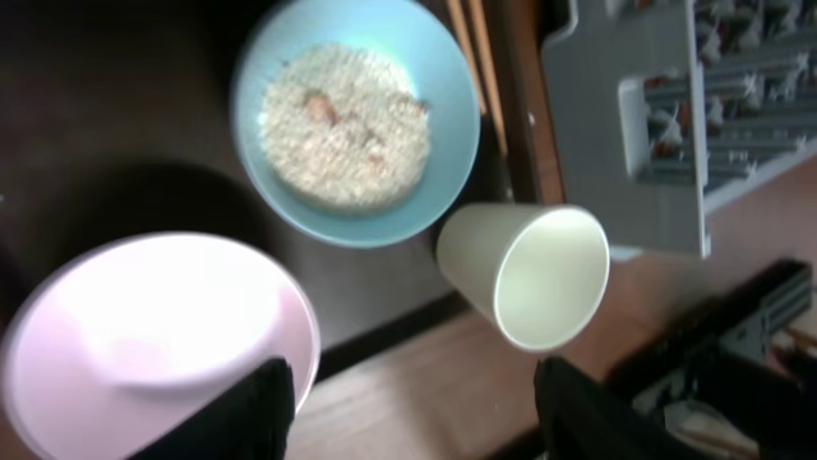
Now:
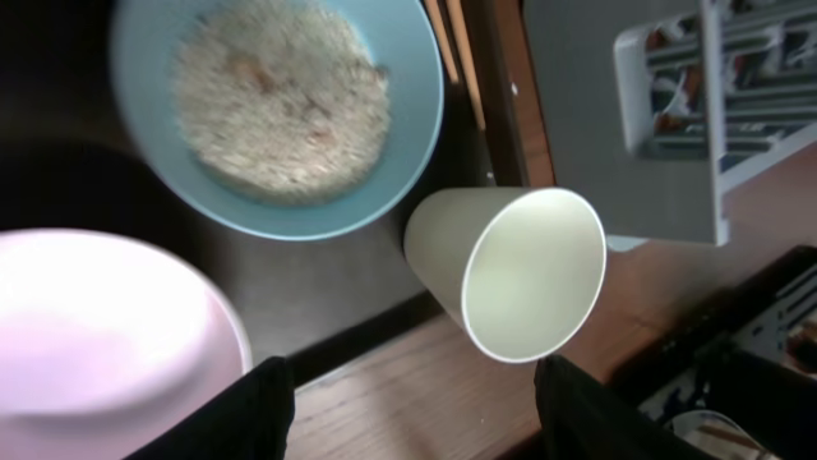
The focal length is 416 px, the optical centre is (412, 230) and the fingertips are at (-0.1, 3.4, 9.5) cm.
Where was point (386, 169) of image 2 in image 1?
[427, 187]
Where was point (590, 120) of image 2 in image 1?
[597, 148]
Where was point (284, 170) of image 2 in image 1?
[346, 188]
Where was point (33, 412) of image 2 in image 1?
[131, 382]
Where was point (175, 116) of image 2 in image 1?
[263, 143]
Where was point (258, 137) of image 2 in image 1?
[326, 160]
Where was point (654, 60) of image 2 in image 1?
[651, 101]
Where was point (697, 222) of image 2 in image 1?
[685, 237]
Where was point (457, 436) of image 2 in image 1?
[473, 420]
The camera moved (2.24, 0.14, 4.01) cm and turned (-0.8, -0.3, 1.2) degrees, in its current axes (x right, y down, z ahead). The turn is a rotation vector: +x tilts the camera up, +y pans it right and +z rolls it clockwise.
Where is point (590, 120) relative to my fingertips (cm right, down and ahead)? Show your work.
Same point in image 1: (597, 148)
Lens distortion: small
Corrected for the turn = (597, 148) rotated by (0.8, 0.3, -1.2) degrees = (598, 138)
Parallax in y = 138 - 120 = 18 px
Pixels from centre = 138 - 230 = -92 px
Depth = (focal length * move down - pixels from centre * move ahead) / parallax = (416 * 0.14 - (-92) * 4.01) / 18 = (58.24 - (-368.92)) / 18 = 427.16 / 18 = 23.7 cm
Right of the camera = (x - centre x) * depth / focal length = (590 - 412) * 23.7 / 416 = 10.1 cm
Down from the camera = (y - centre y) * depth / focal length = (120 - 230) * 23.7 / 416 = -6.3 cm
From the fingertips = (right, down, depth) - fingertips = (10.1, -6.3, 23.7) - (-0.1, 3.4, 9.5) = (10.2, -9.7, 14.2) cm
Would the fingertips close on that exact spot? no
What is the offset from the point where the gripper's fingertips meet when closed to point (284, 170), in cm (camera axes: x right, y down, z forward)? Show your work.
Same point in image 1: (346, 188)
Lens distortion: small
Corrected for the turn = (346, 188) rotated by (0.8, 0.3, -1.2) degrees = (347, 184)
Parallax in x = 347 - 284 = 63 px
Pixels from centre = 347 - 412 = -65 px
Depth = (focal length * move right - pixels from centre * move ahead) / parallax = (416 * 2.24 - (-65) * 4.01) / 63 = (931.84 - (-260.65)) / 63 = 1192.49 / 63 = 18.9 cm
Right of the camera = (x - centre x) * depth / focal length = (284 - 412) * 18.9 / 416 = -5.8 cm
Down from the camera = (y - centre y) * depth / focal length = (170 - 230) * 18.9 / 416 = -2.7 cm
From the fingertips = (right, down, depth) - fingertips = (-5.8, -2.7, 18.9) - (-0.1, 3.4, 9.5) = (-5.7, -6.1, 9.4) cm
Would the fingertips close on that exact spot? no
